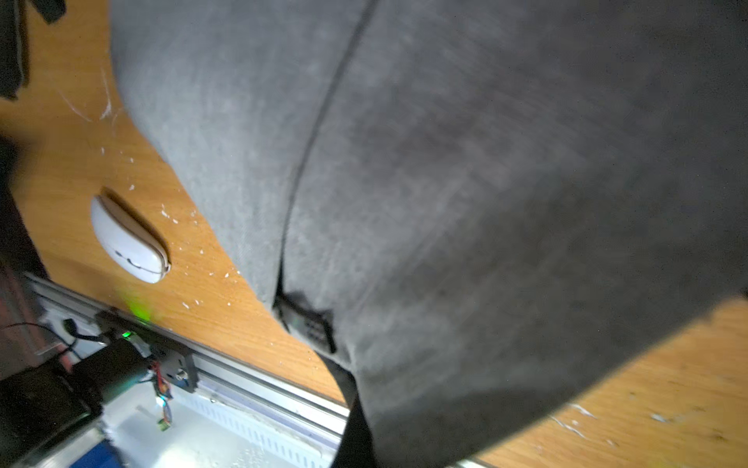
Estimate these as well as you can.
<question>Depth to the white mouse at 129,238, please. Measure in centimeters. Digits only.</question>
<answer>27.6</answer>
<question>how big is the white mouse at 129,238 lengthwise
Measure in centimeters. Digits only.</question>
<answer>10.5</answer>
